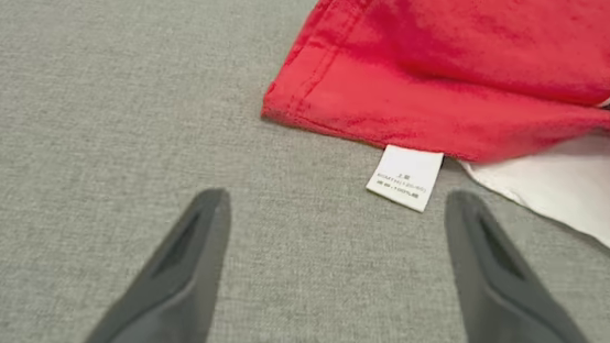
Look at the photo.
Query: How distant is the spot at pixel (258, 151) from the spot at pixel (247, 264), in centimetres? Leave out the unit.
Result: 6.0
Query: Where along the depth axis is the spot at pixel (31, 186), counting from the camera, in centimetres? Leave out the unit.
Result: 19.8
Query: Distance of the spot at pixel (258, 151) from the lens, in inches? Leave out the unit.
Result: 9.0
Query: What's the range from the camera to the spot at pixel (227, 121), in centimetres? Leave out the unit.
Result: 24.2
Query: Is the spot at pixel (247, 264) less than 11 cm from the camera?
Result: no
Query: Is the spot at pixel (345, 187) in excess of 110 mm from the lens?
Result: yes
